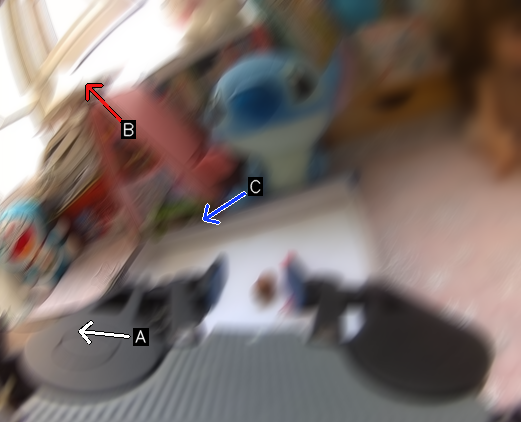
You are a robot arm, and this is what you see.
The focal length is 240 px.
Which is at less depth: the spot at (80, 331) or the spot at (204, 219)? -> The spot at (80, 331), I think.
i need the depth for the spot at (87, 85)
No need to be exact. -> Somewhere near 36 cm.
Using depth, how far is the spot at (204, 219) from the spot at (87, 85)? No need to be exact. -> ~39 cm
